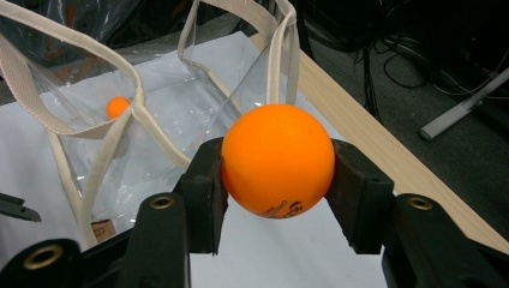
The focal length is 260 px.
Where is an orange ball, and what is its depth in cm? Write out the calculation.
Location: (119, 103)
Edge pixels: (107, 115), (124, 98)
Size in pixels = sqrt((124 - 107)^2 + (115 - 98)^2) = 24 px
Real size: about 3.1 cm
Depth = focal length * real size / size in pixels = 260 * 3.1 / 24 = 33.6 cm
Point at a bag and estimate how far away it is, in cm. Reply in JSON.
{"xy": [193, 77], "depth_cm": 43.1}
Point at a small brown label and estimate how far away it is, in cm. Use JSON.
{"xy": [103, 228], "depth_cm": 25.6}
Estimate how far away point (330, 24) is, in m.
1.543
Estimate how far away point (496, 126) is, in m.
1.353
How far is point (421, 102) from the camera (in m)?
1.395
